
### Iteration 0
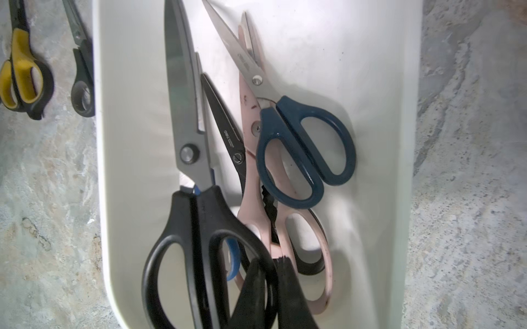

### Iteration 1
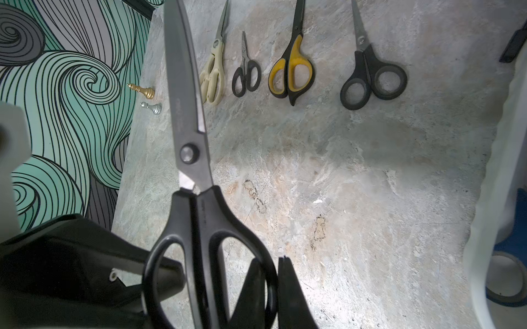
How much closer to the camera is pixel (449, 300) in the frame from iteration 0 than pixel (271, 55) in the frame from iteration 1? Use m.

0.148


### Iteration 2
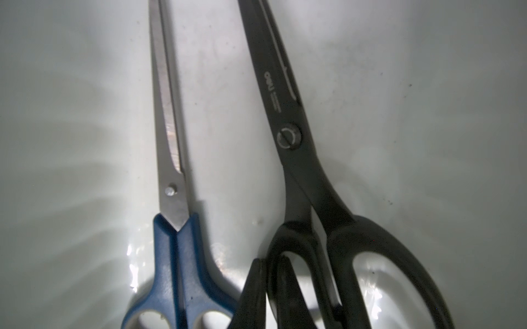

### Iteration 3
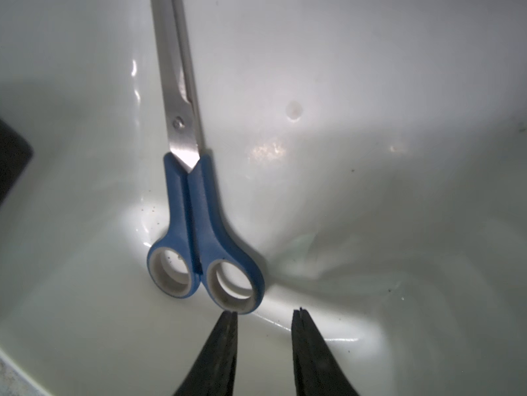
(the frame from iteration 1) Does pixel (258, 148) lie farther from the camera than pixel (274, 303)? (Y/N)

Y

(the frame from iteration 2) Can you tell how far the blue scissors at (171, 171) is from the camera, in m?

0.087

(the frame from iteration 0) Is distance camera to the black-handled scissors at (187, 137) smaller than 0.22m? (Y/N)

Y

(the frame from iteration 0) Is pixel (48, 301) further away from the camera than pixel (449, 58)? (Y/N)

Y

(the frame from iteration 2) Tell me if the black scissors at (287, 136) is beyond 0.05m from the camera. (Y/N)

Y

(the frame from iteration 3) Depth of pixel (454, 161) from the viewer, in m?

0.076

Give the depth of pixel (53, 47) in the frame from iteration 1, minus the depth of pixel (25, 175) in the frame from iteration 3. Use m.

0.364

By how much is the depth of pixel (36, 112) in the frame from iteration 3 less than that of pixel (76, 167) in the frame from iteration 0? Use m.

0.128

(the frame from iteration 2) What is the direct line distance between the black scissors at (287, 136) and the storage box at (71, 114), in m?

0.083

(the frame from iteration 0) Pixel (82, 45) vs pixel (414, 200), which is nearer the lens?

pixel (414, 200)

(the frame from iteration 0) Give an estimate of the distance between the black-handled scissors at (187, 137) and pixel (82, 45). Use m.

0.195

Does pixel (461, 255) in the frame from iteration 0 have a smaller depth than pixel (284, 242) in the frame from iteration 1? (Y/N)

Y

